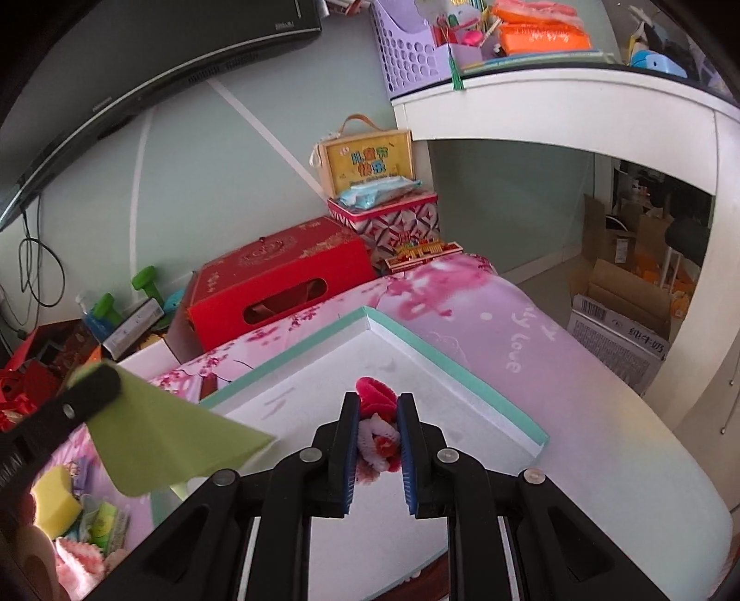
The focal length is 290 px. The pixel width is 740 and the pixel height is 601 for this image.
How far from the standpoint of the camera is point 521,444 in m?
0.177

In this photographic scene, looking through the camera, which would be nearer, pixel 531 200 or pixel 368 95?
pixel 368 95

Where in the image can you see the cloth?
(167, 439)

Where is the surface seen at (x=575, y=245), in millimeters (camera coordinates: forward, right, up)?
(1186, 1054, 426)

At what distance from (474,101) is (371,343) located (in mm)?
418

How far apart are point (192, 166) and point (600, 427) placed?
2.682 ft

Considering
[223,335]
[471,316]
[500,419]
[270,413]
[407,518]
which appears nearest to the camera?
[407,518]

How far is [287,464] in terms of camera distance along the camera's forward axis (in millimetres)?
74

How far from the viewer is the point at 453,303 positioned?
33.2 cm

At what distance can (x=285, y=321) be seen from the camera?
38.8 centimetres

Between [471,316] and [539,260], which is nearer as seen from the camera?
[471,316]

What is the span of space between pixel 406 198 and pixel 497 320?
368 mm

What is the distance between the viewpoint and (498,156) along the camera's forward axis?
0.779 m

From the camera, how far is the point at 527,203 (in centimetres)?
93.0

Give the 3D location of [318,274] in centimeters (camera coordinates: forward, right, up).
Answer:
(47.3, -9.5, 8.8)

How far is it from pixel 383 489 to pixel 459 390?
10.1 centimetres

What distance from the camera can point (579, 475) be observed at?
0.146 metres

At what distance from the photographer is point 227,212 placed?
57.5 cm
